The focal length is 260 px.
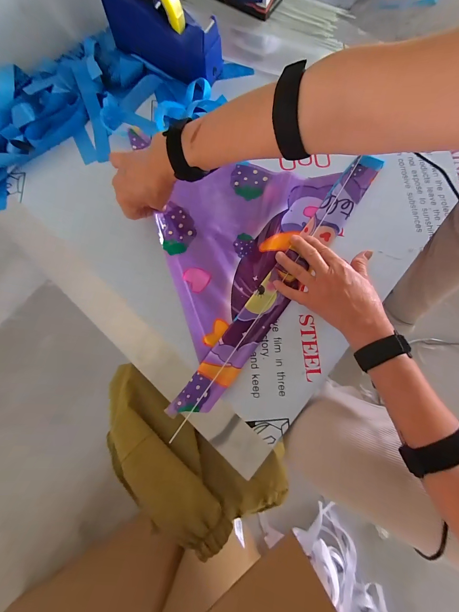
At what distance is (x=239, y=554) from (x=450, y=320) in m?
0.88

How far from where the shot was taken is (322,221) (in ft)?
1.33

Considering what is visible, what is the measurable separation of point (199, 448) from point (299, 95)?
484 millimetres

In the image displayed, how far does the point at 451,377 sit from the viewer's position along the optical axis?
71.1 cm

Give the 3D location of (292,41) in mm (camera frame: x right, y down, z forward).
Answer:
(130, -543, 450)

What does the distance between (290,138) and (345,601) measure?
1011mm

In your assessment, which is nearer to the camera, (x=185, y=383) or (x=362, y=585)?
(x=185, y=383)

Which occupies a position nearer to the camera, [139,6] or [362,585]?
[139,6]

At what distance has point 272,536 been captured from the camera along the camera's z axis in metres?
0.75

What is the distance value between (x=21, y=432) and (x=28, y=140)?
0.89 metres

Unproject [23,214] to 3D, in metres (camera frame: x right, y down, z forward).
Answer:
(-0.353, -0.163, 0.459)

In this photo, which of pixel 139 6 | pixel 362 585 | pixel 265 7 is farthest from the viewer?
pixel 362 585

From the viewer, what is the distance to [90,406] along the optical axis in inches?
38.23

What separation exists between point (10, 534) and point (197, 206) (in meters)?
1.18

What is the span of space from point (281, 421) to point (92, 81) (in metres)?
0.68

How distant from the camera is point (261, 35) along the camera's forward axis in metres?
0.47

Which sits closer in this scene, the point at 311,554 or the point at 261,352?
the point at 261,352

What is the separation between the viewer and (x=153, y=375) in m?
0.40

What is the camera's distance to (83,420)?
97.1 cm

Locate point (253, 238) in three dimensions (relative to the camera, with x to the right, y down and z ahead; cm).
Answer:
(4.3, -11.7, 41.8)

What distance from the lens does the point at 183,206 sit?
42.7cm

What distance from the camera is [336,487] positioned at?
1.098ft

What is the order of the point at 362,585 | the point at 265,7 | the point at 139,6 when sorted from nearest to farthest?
the point at 139,6, the point at 265,7, the point at 362,585
